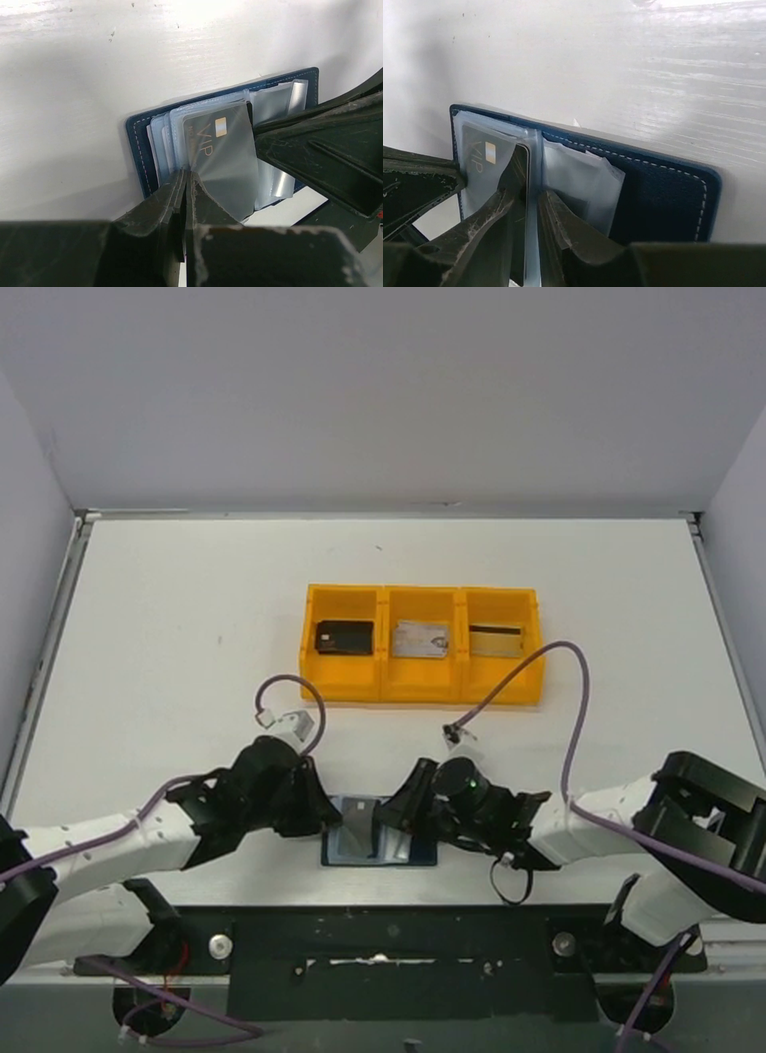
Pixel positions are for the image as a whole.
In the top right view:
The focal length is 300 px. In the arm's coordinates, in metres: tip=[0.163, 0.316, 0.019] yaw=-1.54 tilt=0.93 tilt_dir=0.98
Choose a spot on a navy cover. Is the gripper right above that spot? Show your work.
Navy cover: at (663, 194)
Where the gripper would land: (527, 195)
Offset right in the image ≈ 0.062 m
Offset up in the image ≈ 0.021 m
Image right, in the arm's axes = (cos(yaw), sin(yaw)) = (cos(-1.54), sin(-1.54)) = (0.031, -1.000)
Image up, in the arm's axes = (-sin(yaw), cos(yaw)) = (1.000, 0.031)
Move = offset right × image right + offset up × image up = 0.062 × (0.031, -1.000) + 0.021 × (1.000, 0.031) = (0.023, -0.061) m
Target = tip + move = (0.163, 0.316) + (0.023, -0.061) = (0.186, 0.255) m
Length of the move = √(0.023² + (-0.061)²) = 0.065 m
Lined up (within 0.02 m)? 0.065 ≥ 0.02, so no
